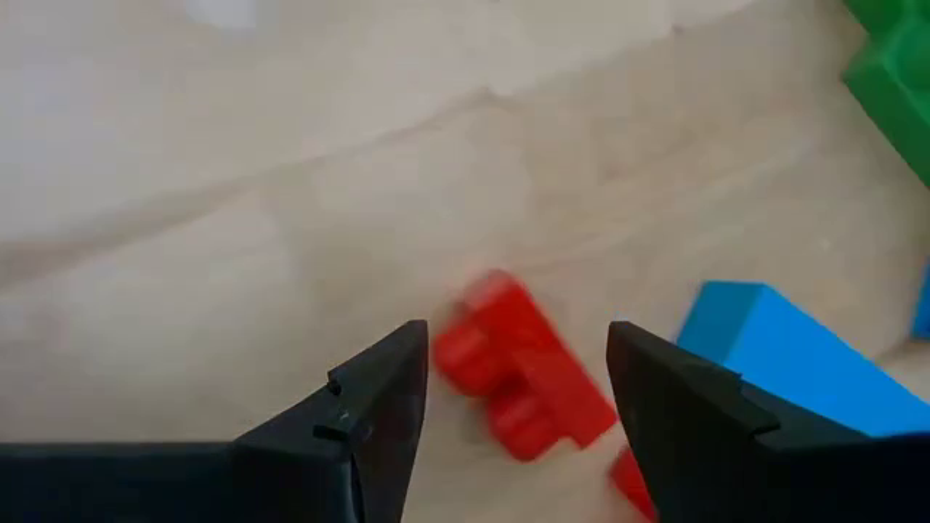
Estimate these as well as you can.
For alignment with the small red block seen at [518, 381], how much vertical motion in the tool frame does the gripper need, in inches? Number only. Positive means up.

-1.8

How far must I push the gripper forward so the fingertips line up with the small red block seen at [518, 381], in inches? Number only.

2.1

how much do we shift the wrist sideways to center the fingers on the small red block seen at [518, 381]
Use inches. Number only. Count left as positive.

-0.3

